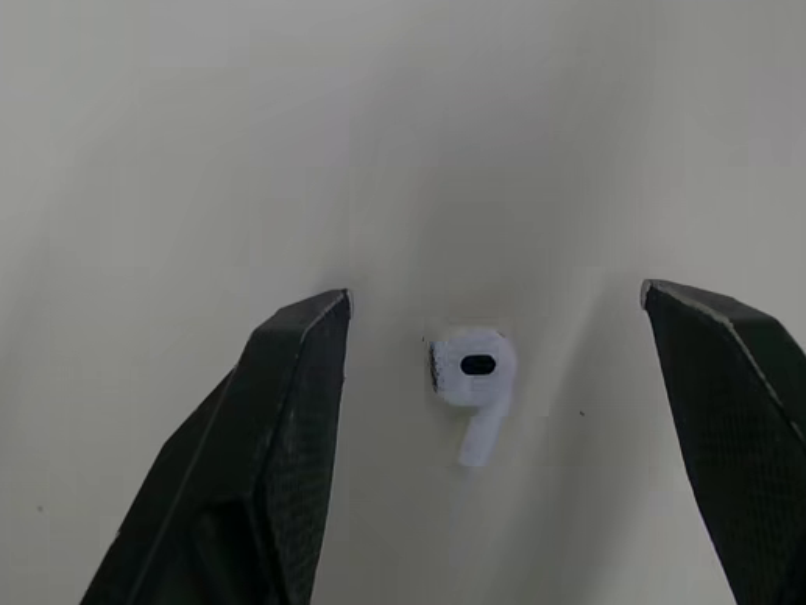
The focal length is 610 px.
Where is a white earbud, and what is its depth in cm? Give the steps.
Pixel: (474, 362)
Edges: (473, 329), (473, 467)
Size in pixels = 467 - 329 = 138 px
Actual size ≈ 2.6 cm
Depth = focal length · actual size / size in pixels = 610 · 2.6 / 138 = 11.5 cm
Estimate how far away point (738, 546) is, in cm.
7.1
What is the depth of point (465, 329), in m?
0.11
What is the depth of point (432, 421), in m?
0.11
